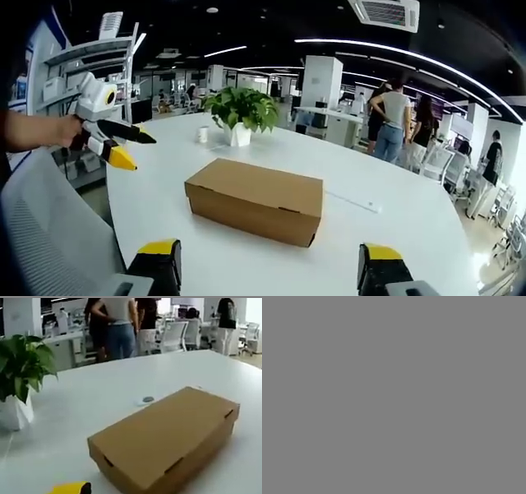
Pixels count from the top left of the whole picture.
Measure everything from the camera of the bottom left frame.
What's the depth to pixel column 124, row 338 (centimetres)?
Its depth is about 238.9 centimetres.

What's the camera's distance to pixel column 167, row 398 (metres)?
Roughly 0.423 metres.

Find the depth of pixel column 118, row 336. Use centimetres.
Looks like 237.1 centimetres.

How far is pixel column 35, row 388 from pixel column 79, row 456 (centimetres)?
Roughly 27.1 centimetres in a straight line.

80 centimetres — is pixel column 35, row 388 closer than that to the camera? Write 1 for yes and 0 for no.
1

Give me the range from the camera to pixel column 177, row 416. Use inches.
Somewhere near 13.7 inches.

